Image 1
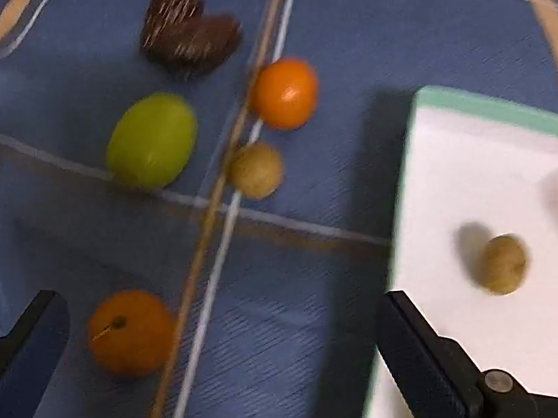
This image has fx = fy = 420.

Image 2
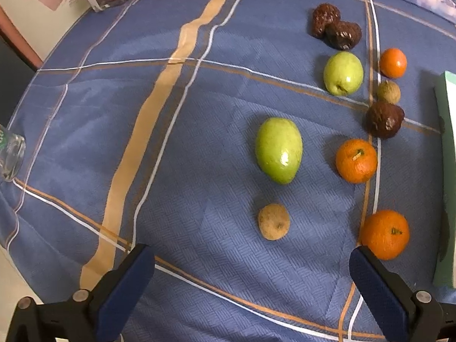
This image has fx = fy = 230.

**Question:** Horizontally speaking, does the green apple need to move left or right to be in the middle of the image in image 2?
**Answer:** Left

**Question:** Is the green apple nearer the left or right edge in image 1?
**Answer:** Left

